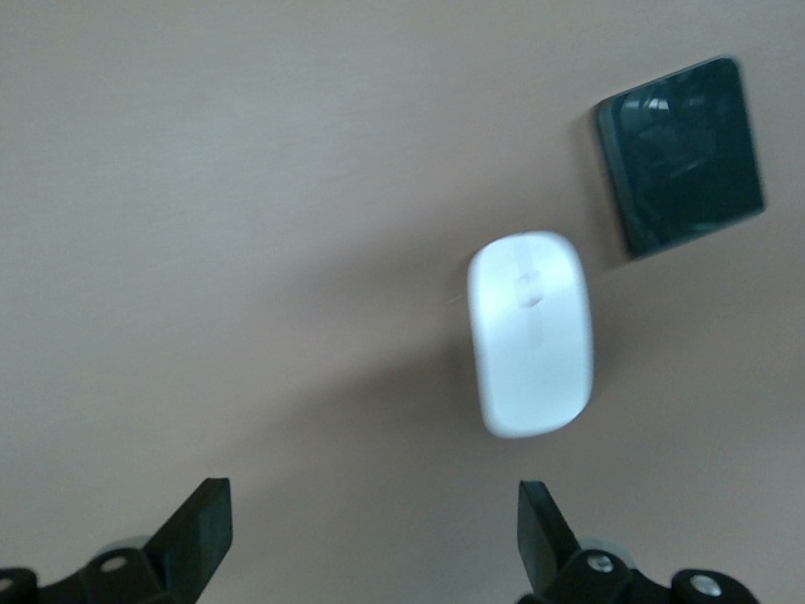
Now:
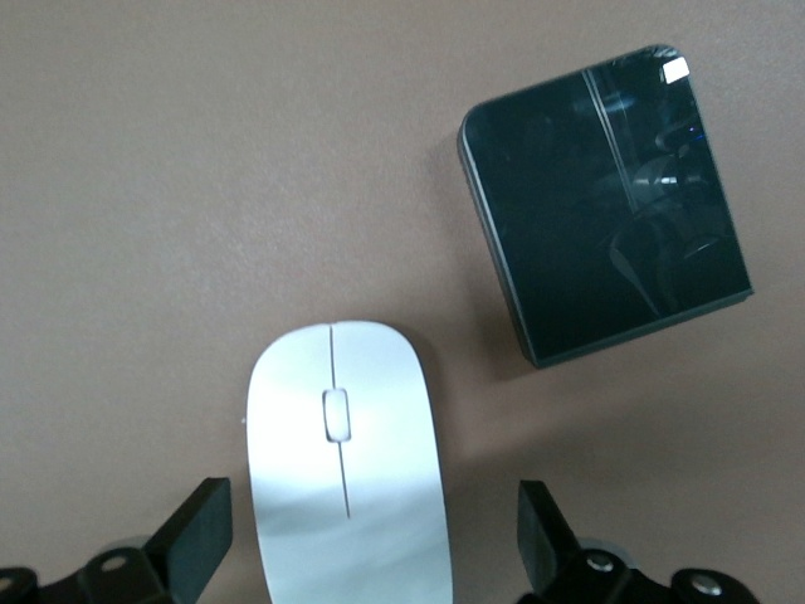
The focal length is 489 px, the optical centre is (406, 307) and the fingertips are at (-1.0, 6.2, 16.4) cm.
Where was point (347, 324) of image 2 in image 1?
[533, 234]
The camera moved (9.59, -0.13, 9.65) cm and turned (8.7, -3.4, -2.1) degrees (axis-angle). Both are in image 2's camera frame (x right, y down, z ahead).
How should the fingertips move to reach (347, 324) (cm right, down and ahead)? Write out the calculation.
In image 1: (533, 234)
Lens distortion: small
Without the rotation = (533, 234) rotated by (-8.7, 3.4, 2.1) degrees = (564, 313)
Disparity in x = 564 - 347 = 217 px
Pixels from centre = 564 - 406 = 158 px
Depth = (focal length * move right - pixels from centre * move ahead) / disparity = (489 * 9.59 - 158 * 9.65) / 217 = (4689.51 - 1524.7) / 217 = 3164.81 / 217 = 14.6 cm
Right of the camera = (x - centre x) * depth / focal length = (347 - 406) * 14.6 / 489 = -1.8 cm
Down from the camera = (y - centre y) * depth / focal length = (324 - 307) * 14.6 / 489 = 0.5 cm
From the fingertips = (right, down, depth) - fingertips = (-1.8, 0.5, 14.6) - (-1.0, 6.2, 16.4) = (-0.8, -5.7, -1.8) cm
Would the fingertips close on that exact spot? no
